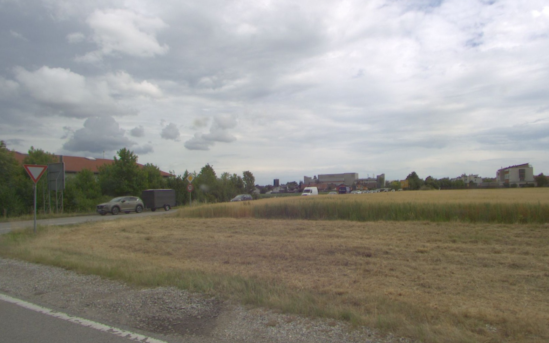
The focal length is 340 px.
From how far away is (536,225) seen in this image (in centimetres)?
1320

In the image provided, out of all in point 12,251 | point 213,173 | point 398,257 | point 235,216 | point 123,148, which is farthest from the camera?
point 213,173

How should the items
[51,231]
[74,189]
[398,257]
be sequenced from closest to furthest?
[398,257] → [51,231] → [74,189]

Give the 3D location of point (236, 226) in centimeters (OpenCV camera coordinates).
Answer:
(-179, 252, 1618)

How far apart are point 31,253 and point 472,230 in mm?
14559

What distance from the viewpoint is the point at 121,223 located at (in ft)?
57.4

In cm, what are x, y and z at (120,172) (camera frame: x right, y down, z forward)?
(-2117, 19, 4822)

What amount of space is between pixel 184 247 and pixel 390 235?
7009 millimetres

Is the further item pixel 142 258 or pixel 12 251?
pixel 12 251

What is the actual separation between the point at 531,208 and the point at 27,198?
42161 millimetres

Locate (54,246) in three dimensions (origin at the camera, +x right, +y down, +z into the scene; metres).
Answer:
(-6.65, 2.18, 10.49)

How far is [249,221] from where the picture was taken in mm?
17982

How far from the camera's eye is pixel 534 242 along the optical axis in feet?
32.7

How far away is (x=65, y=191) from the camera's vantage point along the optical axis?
129 feet

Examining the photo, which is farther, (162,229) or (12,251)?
(162,229)

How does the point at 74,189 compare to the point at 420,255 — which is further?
the point at 74,189

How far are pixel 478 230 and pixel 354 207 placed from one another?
270 inches

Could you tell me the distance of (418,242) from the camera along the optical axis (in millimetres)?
10650

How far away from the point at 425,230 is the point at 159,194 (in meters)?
29.9

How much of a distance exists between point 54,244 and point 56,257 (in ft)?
11.4

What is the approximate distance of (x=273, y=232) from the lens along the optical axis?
14.0 metres

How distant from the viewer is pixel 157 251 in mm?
9585

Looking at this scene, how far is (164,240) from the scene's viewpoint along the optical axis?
11867mm
